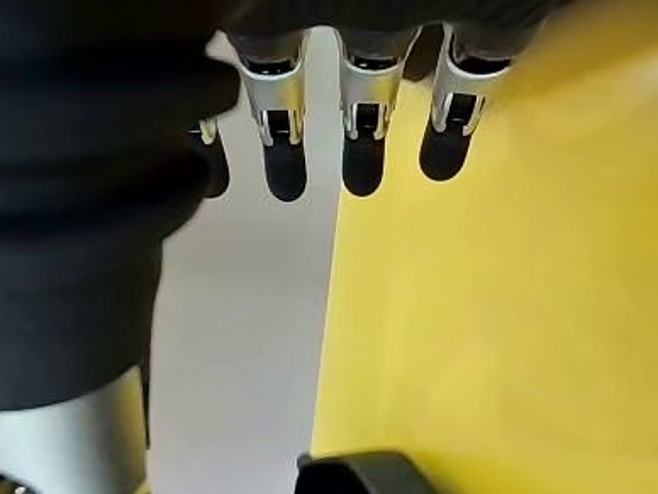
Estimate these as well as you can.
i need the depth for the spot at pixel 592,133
181 millimeters

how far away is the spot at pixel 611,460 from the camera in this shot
164 millimeters

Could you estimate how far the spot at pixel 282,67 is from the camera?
145 millimeters

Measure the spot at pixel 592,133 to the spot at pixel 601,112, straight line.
7 millimeters

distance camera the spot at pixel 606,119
176 millimeters

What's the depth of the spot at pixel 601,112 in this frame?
178 millimeters

